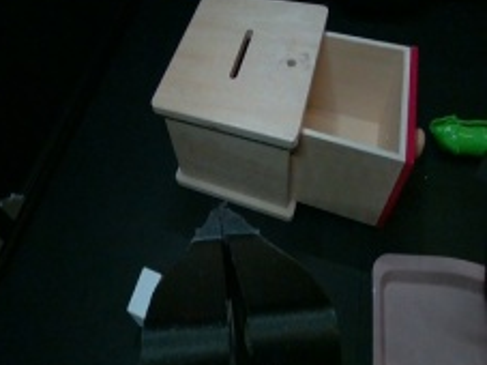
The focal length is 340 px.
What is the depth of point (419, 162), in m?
0.388
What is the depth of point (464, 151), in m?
0.364
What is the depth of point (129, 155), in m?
0.476
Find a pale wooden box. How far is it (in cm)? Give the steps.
Position in the image: (267, 110)
Edges: (169, 69), (412, 147)
Size in the image = √((412 − 169)² + (147 − 69)²) = 255 px
Actual size ≈ 23.8 cm
Depth = focal length × actual size ÷ size in the image = 340 × 23.8 ÷ 255 = 31.7 cm
